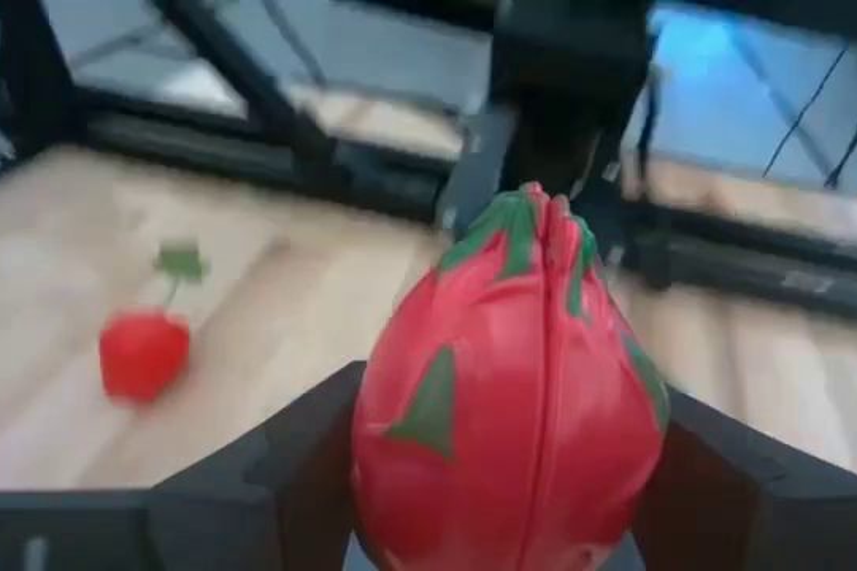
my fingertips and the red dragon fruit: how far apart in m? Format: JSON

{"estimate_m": 0.043}

